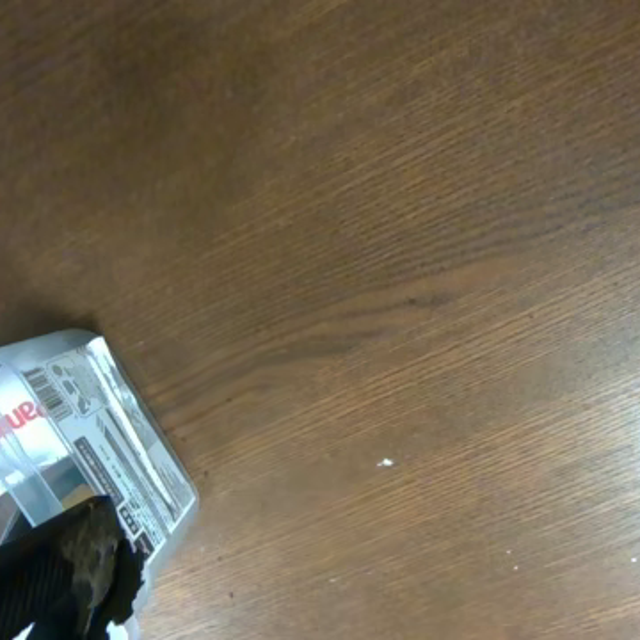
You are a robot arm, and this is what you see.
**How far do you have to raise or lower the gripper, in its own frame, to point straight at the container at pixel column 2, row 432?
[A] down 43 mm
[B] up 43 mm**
A

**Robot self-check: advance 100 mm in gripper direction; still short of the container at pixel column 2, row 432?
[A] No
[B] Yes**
A

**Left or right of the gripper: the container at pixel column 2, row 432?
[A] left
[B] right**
A

